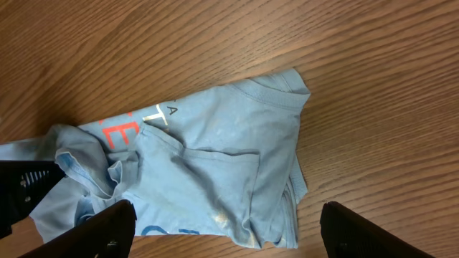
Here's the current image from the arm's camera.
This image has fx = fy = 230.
* **the pale-blue cloth at column 191, row 156 left-right relation to gripper:** Left
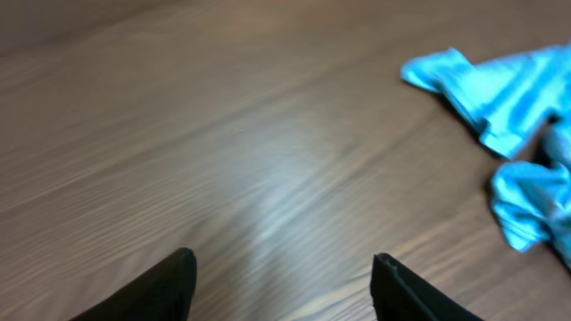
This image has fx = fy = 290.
* **the pale blue cloth at column 506, row 93 left-right relation to gripper:** Right
